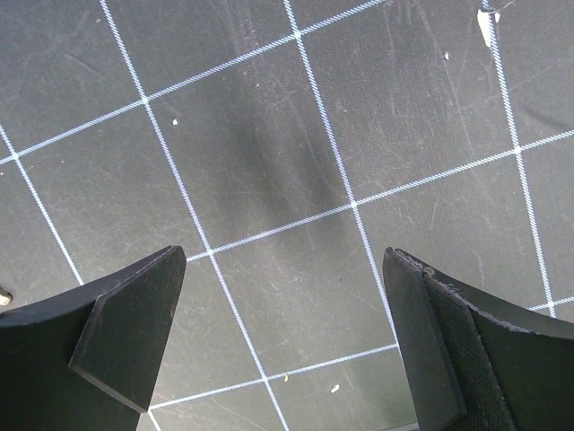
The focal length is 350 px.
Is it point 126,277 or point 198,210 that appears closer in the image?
point 126,277

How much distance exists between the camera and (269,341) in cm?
26.0

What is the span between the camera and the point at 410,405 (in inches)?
10.41

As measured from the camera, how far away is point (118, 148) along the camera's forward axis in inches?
9.20

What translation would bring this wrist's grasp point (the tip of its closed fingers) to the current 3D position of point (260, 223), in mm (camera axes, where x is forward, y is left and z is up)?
(89, 16, 13)

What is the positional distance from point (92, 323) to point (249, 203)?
0.517 ft

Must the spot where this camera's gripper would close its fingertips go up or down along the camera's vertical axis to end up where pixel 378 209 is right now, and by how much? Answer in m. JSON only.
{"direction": "up", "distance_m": 0.021}

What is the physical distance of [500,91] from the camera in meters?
0.205

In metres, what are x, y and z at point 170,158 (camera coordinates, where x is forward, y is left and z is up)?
(0.232, 0.078, 0.037)

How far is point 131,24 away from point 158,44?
0.79 inches

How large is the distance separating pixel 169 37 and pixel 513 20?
0.200 metres

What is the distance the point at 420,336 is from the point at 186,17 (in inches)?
8.38

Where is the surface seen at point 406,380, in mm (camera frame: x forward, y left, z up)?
(259, -88, -123)

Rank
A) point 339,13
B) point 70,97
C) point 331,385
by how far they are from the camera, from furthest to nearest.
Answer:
point 331,385, point 70,97, point 339,13

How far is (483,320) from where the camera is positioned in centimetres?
7.4

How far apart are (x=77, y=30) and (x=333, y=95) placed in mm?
165

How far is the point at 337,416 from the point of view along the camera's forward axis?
0.272 m

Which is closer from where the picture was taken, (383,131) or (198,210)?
(383,131)

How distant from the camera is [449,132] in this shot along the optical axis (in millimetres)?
213

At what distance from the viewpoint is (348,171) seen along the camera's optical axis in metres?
0.224

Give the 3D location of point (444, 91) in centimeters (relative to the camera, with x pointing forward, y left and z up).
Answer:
(20.8, -9.3, 7.4)

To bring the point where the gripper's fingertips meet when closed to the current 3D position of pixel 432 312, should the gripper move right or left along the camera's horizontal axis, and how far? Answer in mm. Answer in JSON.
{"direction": "right", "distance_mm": 44}

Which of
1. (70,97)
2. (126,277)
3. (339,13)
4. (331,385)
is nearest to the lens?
(126,277)

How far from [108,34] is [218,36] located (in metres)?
0.070

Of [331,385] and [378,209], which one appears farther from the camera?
[331,385]

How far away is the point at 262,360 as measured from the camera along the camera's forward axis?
0.870 feet

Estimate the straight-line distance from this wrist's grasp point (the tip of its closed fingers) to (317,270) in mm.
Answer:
99
